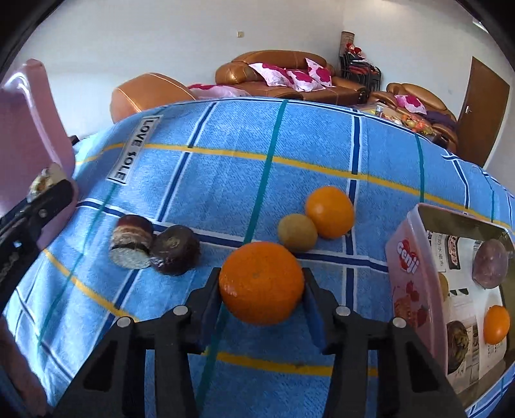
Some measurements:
Prompt: If this photo were printed on clear film and viewed from the front, would the brown-green round fruit at <297, 234> be on the right or left of the dark round fruit at <176, 249>?
Response: right

Prompt: Which side edge of the image does the dark round fruit at <176, 249> fail to be nearer to than the brown-green round fruit at <297, 234>, right or left?
Response: right

